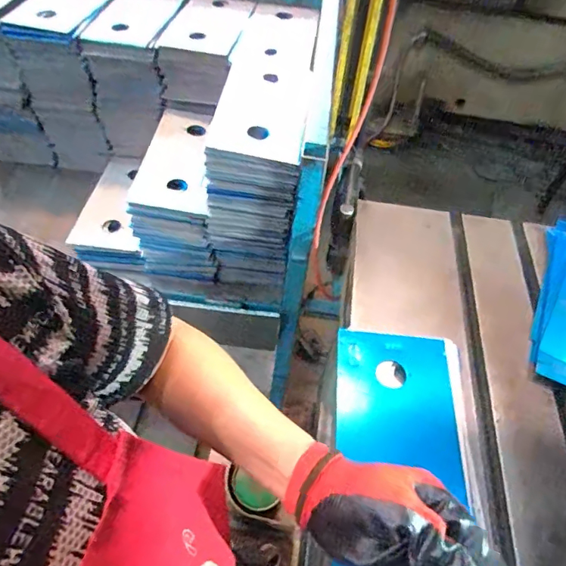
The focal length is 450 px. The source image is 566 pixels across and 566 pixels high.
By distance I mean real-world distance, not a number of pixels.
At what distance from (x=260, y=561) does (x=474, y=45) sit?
2386mm

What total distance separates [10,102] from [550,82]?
2307mm

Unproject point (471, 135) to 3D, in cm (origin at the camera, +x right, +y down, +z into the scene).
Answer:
(104.2, -81.6, 245.3)

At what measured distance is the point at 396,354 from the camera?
58.9cm

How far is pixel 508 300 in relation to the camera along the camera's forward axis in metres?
0.657

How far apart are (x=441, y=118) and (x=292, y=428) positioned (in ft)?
8.204

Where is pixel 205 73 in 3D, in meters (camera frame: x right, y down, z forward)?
(-0.155, -0.420, 0.902)

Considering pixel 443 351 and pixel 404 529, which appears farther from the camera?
pixel 443 351

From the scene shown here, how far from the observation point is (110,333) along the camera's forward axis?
31.2cm

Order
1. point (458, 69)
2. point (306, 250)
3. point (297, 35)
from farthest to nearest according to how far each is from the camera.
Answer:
point (458, 69)
point (297, 35)
point (306, 250)

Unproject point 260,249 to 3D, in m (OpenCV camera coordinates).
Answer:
(-0.043, -0.066, 0.879)

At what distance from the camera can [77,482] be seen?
225 mm

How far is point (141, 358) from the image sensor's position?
1.166 feet

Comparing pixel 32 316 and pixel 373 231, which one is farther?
pixel 373 231

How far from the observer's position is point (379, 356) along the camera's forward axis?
23.21 inches

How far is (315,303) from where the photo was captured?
909 mm

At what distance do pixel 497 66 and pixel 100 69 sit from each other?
202.6 cm

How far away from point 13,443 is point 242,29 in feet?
3.392

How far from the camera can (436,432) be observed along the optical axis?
54.7cm

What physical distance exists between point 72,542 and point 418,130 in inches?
104.09

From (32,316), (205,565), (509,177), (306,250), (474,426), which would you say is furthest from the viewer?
(509,177)

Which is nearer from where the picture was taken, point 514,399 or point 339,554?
point 339,554

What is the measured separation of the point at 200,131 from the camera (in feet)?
3.083
